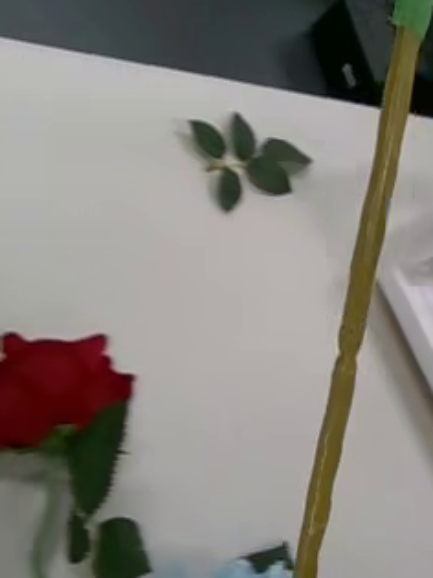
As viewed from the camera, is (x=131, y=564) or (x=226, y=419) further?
(x=226, y=419)

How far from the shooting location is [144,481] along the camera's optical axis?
1.573 feet

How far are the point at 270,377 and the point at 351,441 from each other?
3.62 inches

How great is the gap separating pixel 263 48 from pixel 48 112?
69.44 inches

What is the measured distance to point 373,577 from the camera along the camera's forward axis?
552mm

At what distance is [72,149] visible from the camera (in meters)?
0.568

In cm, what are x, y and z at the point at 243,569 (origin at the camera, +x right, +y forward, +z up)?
(1.7, 44.2, -17.0)

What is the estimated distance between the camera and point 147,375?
20.38 inches

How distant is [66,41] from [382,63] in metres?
1.031

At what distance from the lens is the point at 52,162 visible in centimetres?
55.2

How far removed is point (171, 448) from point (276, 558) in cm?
10.7

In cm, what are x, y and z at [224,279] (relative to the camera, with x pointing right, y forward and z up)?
(0.8, 60.1, 0.8)

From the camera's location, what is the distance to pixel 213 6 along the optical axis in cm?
215.0

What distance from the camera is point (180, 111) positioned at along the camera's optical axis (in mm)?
665

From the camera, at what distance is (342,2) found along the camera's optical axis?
228.8 centimetres

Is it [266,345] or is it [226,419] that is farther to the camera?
[266,345]

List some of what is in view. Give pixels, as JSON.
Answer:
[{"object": "long thin green-and-yellow stem", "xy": [382, 222]}]

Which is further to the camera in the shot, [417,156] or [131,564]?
[417,156]
